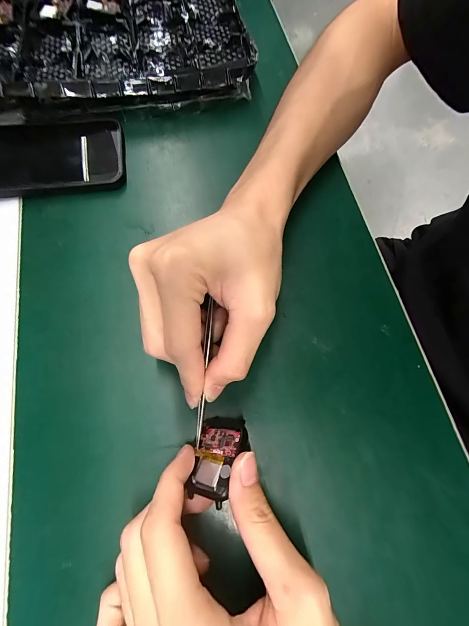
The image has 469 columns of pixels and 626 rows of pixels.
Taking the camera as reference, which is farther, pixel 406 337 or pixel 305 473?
pixel 406 337

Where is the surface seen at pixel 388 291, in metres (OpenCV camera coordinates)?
(0.123, -0.017, 0.241)

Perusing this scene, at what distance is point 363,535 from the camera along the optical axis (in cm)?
18.5

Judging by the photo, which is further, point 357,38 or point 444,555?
point 357,38

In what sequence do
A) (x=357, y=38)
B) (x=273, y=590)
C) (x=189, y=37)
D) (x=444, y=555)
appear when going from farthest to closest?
(x=189, y=37) > (x=357, y=38) > (x=444, y=555) > (x=273, y=590)

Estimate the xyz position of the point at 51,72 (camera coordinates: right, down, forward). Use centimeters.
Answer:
(-18.0, -23.7, 28.0)

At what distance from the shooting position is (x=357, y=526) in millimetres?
187

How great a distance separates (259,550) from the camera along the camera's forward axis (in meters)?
0.143

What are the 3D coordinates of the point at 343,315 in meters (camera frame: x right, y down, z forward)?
(0.084, 0.001, 0.232)

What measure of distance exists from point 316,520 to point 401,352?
0.131 metres

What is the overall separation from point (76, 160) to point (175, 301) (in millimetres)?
203

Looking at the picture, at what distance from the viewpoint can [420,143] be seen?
122.6 cm

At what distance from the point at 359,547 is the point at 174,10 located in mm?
533

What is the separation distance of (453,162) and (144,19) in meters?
1.386

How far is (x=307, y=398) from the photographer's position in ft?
0.689

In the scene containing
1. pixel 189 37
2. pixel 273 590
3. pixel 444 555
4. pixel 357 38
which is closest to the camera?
pixel 273 590

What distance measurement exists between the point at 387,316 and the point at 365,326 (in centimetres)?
1.9

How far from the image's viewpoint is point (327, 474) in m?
0.194

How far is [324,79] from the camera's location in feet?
0.778

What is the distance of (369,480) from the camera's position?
19.7 cm

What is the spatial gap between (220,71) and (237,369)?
0.278 meters

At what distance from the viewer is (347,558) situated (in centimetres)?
18.0

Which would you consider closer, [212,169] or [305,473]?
[305,473]
